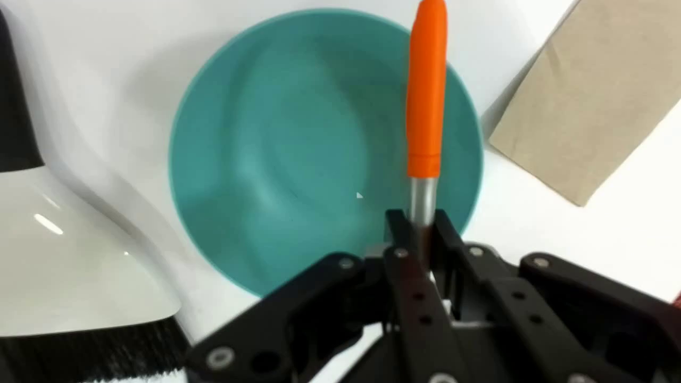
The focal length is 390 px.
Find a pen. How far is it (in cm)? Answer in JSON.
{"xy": [425, 101], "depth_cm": 14.2}
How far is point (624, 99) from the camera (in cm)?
27.8
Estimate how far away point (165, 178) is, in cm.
27.4
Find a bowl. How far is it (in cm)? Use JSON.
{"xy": [205, 160], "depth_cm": 22.6}
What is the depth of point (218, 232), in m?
0.24
